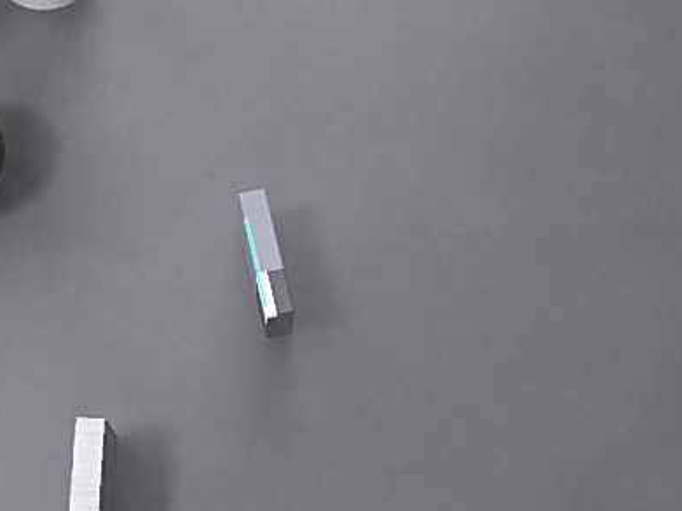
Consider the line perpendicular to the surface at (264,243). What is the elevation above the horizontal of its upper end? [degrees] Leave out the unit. 90
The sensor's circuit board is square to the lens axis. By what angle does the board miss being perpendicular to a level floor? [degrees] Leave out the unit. 69
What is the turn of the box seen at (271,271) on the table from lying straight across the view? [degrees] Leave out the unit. 76
